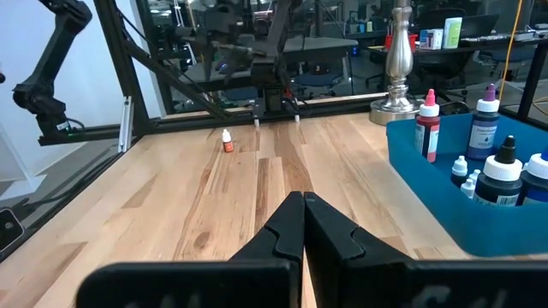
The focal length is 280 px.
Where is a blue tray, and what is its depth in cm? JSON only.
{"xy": [493, 231], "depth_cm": 25.9}
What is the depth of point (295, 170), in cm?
49.0
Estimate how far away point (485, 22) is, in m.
2.610
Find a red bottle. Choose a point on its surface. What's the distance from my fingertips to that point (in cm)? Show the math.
Where the fingertips would meet: pixel (304, 202), depth ≈ 10.9 cm
Red bottle: pixel (426, 131), depth ≈ 43.8 cm
Forward = object depth − fingertip depth = 43.8 − 10.9 = 32.9 cm
Right of the fingertips ≈ 22.6 cm
Down from the fingertips ≈ -5.6 cm
Straight-line distance = √(forward² + right² + down²) = √(32.9² + 22.6² + (-5.6)²) = 40.3 cm
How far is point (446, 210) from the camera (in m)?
0.311
